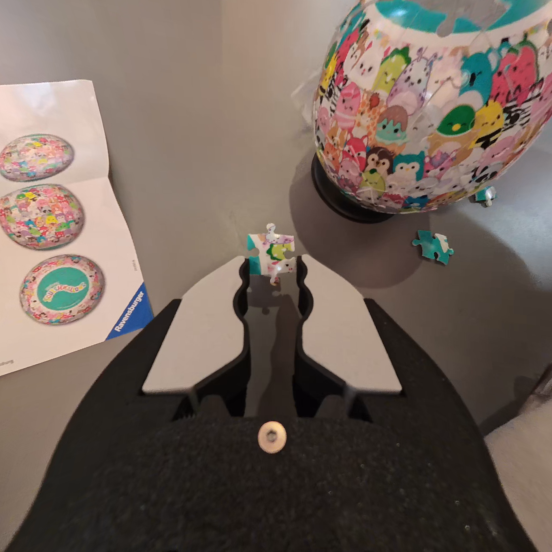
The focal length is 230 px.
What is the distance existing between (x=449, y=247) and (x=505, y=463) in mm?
158

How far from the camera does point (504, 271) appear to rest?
0.706ft

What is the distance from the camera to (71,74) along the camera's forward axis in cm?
18.6

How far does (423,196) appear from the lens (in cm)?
12.8

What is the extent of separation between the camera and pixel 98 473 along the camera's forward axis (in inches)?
1.84

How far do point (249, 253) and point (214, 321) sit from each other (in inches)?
3.81

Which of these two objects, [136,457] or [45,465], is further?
[45,465]

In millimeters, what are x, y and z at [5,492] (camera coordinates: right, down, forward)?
(-137, 109, 117)

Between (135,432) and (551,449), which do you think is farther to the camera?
(551,449)

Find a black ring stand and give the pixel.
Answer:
(337,199)

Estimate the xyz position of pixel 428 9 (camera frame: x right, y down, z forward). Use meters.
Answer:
(0.059, -0.104, 0.090)

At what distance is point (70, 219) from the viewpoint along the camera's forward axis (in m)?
0.154

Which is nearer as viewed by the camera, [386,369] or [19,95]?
[386,369]

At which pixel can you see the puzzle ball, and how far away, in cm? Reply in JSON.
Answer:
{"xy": [424, 119], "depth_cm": 10.1}

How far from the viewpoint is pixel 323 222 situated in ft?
0.634

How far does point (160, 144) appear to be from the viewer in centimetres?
18.4

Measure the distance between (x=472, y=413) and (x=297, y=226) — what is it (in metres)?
0.194

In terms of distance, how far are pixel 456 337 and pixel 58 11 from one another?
43.3 centimetres

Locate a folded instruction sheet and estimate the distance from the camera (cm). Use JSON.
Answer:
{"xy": [59, 214], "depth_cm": 15.2}

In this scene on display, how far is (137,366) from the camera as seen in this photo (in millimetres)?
67
